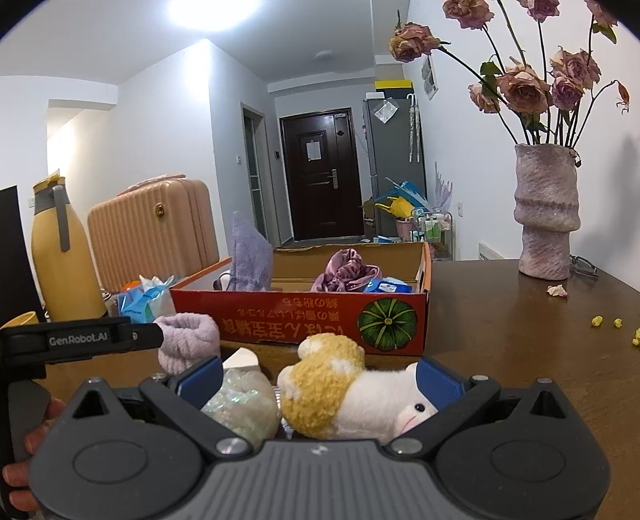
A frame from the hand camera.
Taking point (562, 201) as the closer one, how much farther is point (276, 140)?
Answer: 3.9 meters
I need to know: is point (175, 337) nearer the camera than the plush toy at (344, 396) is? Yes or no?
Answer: No
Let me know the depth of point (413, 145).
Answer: 2.6 meters
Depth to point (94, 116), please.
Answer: 2.5 meters
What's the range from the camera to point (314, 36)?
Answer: 2.5 meters
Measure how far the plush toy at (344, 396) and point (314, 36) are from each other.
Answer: 3.7 meters
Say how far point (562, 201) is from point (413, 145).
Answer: 2.7 meters
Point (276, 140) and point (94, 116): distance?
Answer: 2.8 meters
